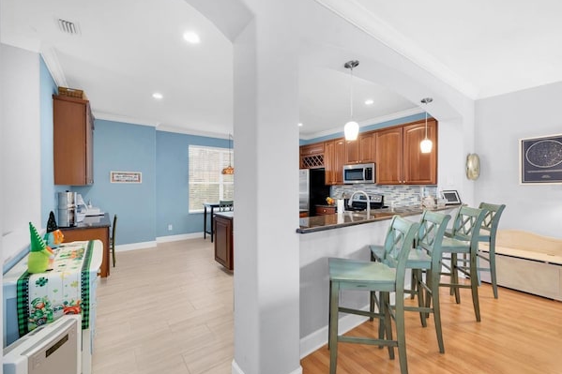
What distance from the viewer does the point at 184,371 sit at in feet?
5.60

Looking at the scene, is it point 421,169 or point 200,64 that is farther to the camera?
point 421,169

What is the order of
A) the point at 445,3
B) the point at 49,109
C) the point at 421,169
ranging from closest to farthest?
1. the point at 445,3
2. the point at 49,109
3. the point at 421,169

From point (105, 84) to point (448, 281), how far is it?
5.27m

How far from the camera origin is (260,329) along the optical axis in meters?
1.37

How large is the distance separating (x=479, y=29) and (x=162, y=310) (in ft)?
13.1

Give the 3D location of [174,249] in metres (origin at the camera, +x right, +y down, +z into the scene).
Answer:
(-2.17, 1.28, 5.06)

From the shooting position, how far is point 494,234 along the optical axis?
2.72 meters

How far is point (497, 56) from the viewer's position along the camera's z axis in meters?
2.59

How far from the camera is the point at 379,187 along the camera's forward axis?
5.08 m

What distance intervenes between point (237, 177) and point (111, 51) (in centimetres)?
222

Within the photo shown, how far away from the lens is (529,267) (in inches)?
109

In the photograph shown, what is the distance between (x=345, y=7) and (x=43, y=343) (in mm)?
2687

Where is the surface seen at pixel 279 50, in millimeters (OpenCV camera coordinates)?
(-9, -804, 1456)

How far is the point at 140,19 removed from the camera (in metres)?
2.02

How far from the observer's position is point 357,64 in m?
2.09

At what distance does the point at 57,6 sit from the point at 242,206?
7.02ft

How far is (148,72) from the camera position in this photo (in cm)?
303

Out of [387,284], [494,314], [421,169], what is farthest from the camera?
[421,169]

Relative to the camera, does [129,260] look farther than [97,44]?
Yes

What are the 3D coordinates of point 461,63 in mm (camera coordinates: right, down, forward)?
(1995, -1370, 2714)

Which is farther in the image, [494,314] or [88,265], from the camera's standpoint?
[494,314]

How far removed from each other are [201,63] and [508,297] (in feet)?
14.1
